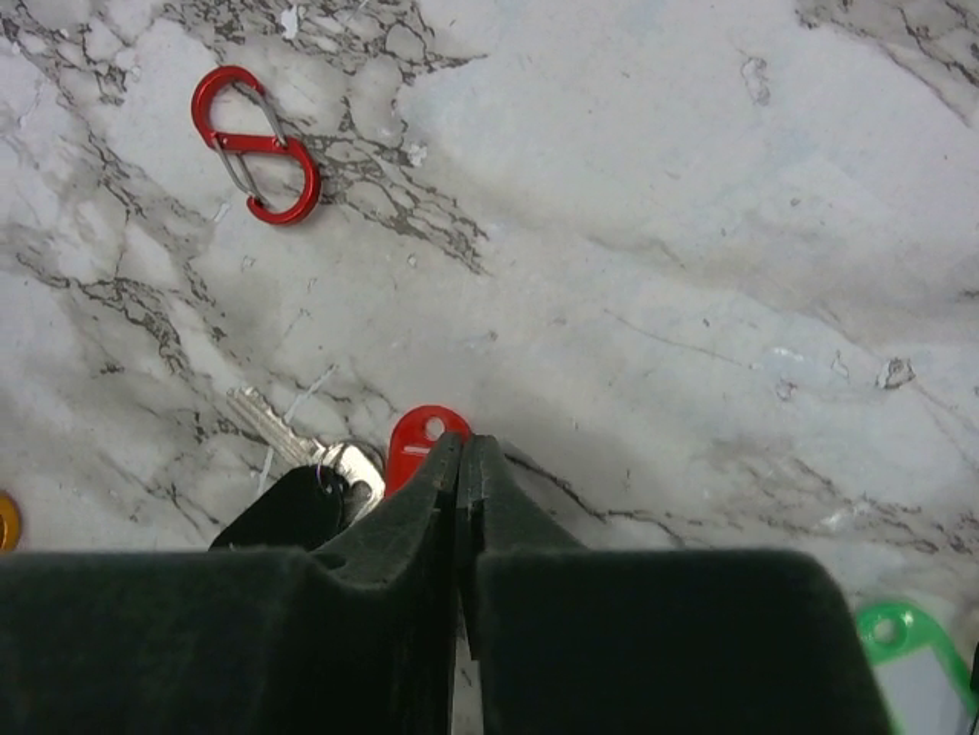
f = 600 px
**Looking at this image, if the gripper moves 2 cm forward, will the fingertips travel beyond the marble at 647,236?**
No.

**Compared with the red S-clip at 236,144, which side is the marble at 647,236 on in the image, left or right?**
Right.

